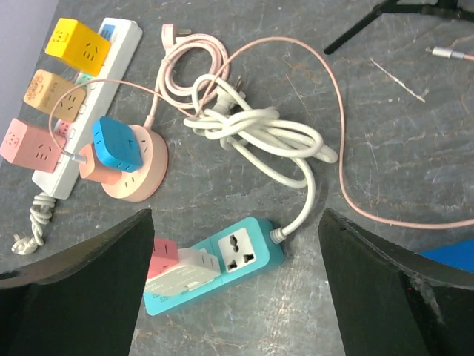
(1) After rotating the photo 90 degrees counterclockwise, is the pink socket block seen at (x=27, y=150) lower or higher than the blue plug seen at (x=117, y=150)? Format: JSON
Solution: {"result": "lower"}
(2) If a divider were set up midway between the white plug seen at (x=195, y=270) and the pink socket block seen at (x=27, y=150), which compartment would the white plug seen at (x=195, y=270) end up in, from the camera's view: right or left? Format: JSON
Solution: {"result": "right"}
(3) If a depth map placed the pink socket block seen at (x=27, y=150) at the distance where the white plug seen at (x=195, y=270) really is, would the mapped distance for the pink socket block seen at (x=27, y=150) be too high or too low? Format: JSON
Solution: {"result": "too low"}
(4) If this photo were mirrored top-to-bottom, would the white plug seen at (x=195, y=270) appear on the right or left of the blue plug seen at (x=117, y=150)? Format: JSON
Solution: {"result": "right"}
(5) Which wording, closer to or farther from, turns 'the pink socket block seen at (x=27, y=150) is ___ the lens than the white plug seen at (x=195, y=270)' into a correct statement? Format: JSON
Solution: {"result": "farther from"}
